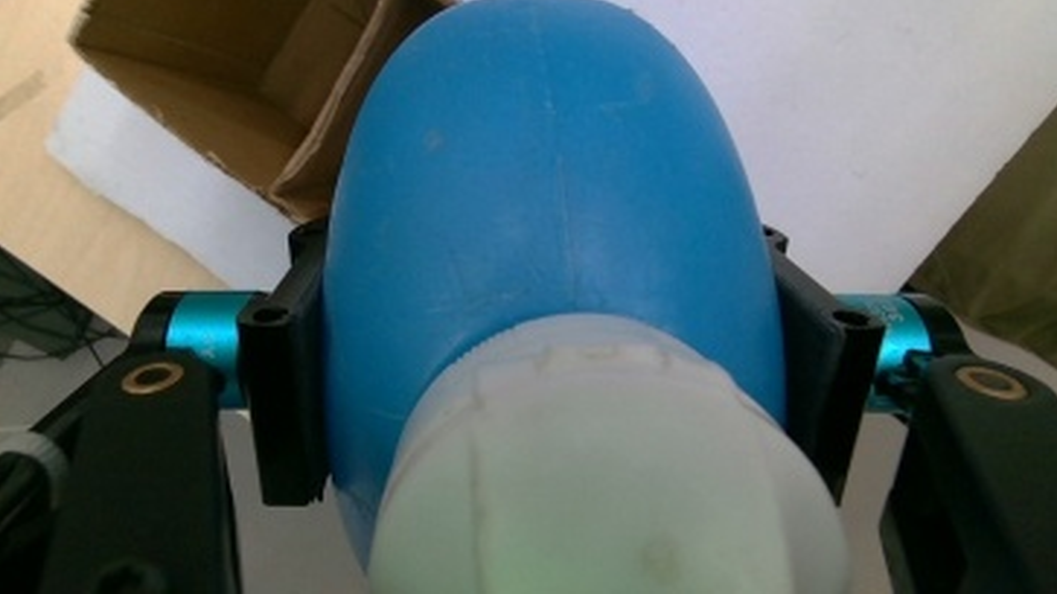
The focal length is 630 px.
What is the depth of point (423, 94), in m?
0.091
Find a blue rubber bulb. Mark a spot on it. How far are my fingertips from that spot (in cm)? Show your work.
Where the fingertips would meet: pixel (528, 286), depth ≈ 11.4 cm
Blue rubber bulb: pixel (545, 196), depth ≈ 8.1 cm
Ahead = object depth - fingertip depth = 8.1 - 11.4 = -3.3 cm
Right of the fingertips ≈ -0.1 cm
Down from the fingertips ≈ -1.4 cm
Straight-line distance = √(ahead² + right² + down²) = √((-3.3)² + (-0.1)² + (-1.4)²) = 3.6 cm
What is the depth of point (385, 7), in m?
0.224
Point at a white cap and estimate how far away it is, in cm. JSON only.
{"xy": [601, 476], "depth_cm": 5.3}
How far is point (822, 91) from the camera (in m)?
0.361
